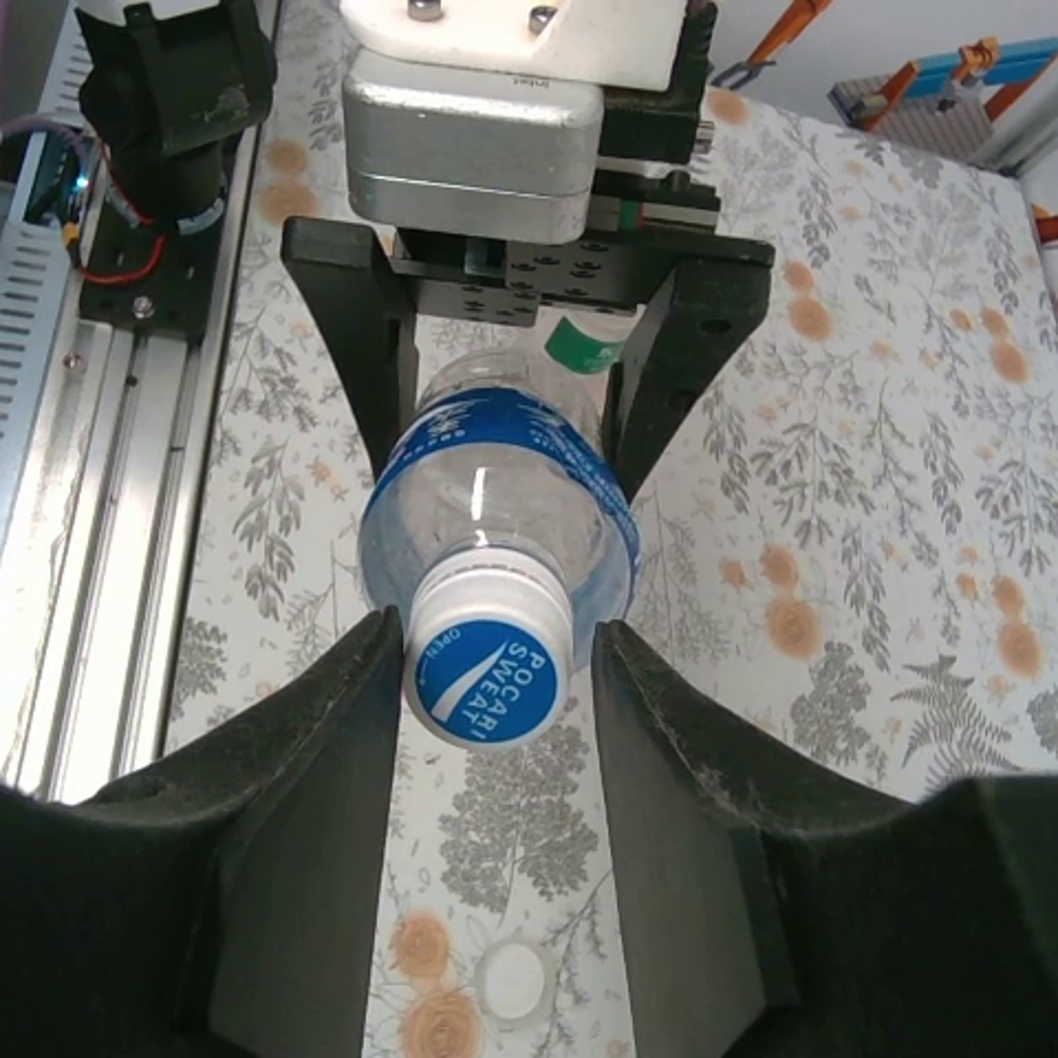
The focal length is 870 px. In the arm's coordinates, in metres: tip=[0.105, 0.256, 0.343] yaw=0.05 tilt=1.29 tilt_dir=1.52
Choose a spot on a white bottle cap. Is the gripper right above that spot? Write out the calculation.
White bottle cap: at (490, 616)
Spot straight below the gripper: (496, 637)
Gap right in the picture ≈ -0.003 m
Gap up in the picture ≈ 0.002 m
Picture right, in the arm's axes = (cos(yaw), sin(yaw)) = (cos(0.05), sin(0.05)) = (0.999, 0.050)
Picture up, in the arm's axes = (-sin(yaw), cos(yaw)) = (-0.050, 0.999)
Move = gap right × picture right + gap up × picture up = -0.003 × (0.999, 0.050) + 0.002 × (-0.050, 0.999) = (-0.003, 0.002) m
Target = tip + move = (0.105, 0.256) + (-0.003, 0.002) = (0.102, 0.258) m
Length of the move = √((-0.003)² + 0.002²) = 0.004 m
Lined up (within 0.02 m)? 0.004 < 0.02, so yes
